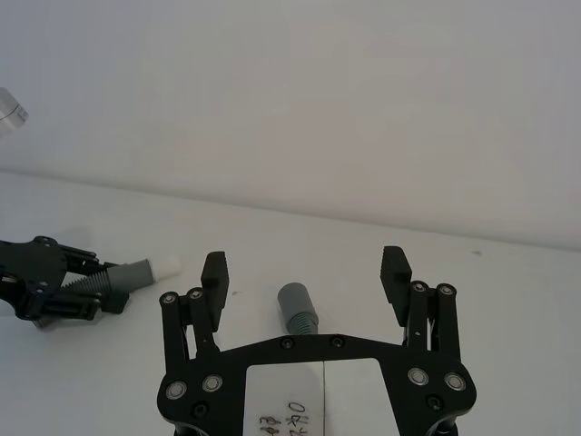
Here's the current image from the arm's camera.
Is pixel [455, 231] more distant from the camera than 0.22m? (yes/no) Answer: yes
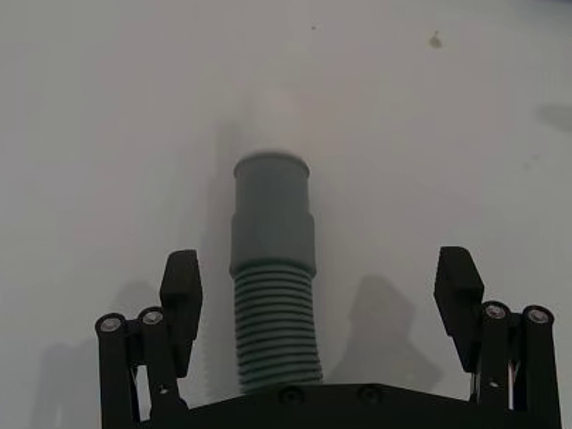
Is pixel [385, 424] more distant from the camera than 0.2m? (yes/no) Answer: no
